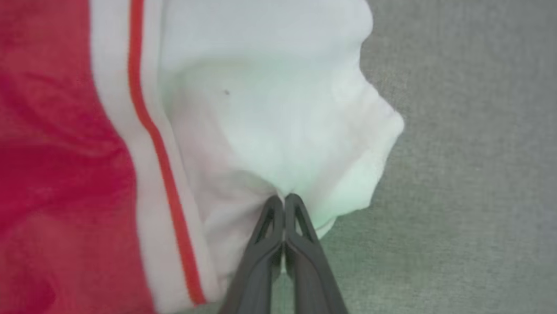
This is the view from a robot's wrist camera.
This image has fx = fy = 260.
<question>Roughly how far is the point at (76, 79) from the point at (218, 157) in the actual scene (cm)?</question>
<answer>5.9</answer>
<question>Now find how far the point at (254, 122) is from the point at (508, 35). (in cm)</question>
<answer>15.6</answer>
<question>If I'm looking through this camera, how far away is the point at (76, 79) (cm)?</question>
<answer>9.3</answer>
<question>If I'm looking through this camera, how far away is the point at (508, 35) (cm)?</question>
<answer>14.4</answer>
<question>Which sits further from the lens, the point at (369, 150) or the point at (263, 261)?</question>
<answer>point at (369, 150)</answer>
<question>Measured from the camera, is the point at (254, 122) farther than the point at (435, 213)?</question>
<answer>No</answer>
